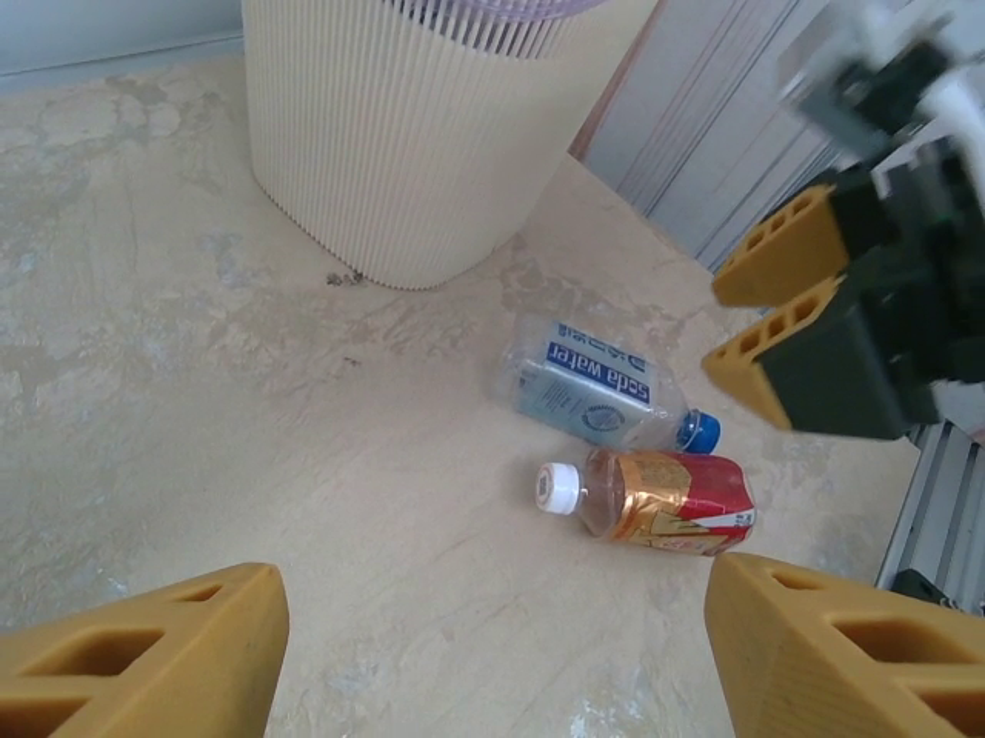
### How long is the bottle at <685, 503> from one end to the other? (Unit: cm)
Approximately 13.4cm

### how wide would u say the bottle at <685, 503> is
(Unit: cm)
Approximately 5.5cm

### Who's farther from the camera here, the bottle at <685, 503> or the blue cap?
The blue cap

### Roughly how far is the blue cap at <699, 434> from the bottle at <685, 503> in the actual scene? (Unit: cm)
Approximately 7.4cm

